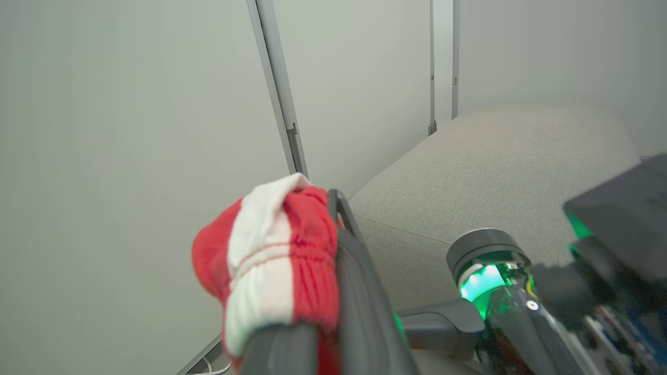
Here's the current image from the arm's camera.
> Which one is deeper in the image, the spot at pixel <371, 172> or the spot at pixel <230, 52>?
The spot at pixel <371, 172>.
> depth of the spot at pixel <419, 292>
46.9 cm.
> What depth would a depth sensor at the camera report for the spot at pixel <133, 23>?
42.3 cm.
